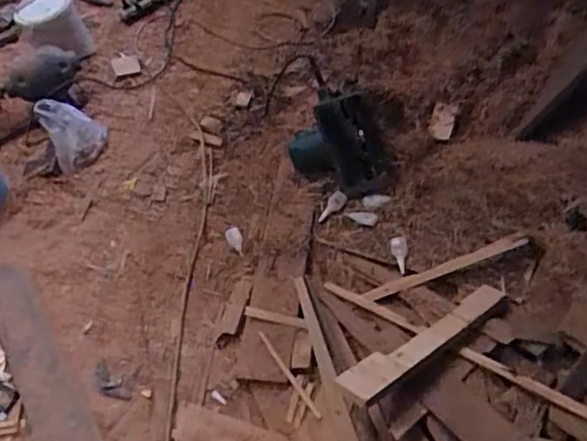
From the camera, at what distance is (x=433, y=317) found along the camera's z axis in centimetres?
124.6

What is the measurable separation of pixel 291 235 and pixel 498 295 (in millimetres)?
516

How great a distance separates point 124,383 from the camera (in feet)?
4.313

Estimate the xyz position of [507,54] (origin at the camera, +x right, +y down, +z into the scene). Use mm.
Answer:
(533, -413, 1540)

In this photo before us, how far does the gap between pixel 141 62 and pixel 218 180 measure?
2.141 feet

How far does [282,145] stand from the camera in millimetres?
1685

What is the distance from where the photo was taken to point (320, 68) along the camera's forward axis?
1.911 meters

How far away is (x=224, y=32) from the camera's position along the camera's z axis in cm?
210.8

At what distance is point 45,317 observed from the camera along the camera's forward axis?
4.748 feet

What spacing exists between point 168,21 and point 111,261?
107.6 centimetres

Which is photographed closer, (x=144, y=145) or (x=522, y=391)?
(x=522, y=391)

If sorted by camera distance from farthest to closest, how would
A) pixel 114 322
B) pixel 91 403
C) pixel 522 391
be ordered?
pixel 114 322 → pixel 91 403 → pixel 522 391

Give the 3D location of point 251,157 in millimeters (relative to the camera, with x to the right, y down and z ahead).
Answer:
(-115, -171, 1677)

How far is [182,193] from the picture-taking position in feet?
5.454

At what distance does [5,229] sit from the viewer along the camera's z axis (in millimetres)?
1626

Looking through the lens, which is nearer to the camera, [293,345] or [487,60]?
[293,345]

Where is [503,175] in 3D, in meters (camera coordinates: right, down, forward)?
(0.482, -0.103, 1.415)

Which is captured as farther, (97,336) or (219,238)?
(219,238)

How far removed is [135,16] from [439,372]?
181.1 centimetres

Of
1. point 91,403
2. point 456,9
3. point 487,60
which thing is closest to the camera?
point 91,403

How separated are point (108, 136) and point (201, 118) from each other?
29.0cm

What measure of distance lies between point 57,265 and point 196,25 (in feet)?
3.375

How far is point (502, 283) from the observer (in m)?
1.266
